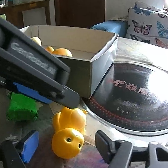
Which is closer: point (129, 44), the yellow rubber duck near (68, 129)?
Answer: the yellow rubber duck near (68, 129)
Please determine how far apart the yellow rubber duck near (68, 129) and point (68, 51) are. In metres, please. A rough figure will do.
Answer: 0.16 metres
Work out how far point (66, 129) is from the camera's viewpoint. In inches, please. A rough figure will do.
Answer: 6 inches
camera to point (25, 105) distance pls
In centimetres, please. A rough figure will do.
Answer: 20 centimetres
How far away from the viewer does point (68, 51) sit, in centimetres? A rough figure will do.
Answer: 28 centimetres
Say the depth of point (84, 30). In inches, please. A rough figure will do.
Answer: 16 inches
